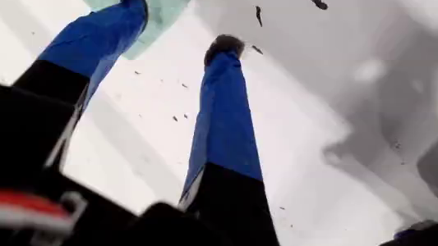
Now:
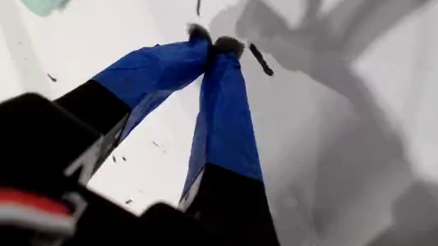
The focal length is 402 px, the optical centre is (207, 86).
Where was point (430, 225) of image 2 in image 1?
out of view
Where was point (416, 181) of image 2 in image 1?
out of view
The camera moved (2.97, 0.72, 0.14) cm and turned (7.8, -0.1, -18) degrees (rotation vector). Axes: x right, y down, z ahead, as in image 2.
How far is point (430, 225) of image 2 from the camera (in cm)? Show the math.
Match in image 1: out of view, so can't triangulate
Estimated depth ≈ 14.6 cm
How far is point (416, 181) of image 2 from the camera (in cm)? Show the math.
Match in image 1: out of view, so can't triangulate
Estimated depth ≈ 14.5 cm
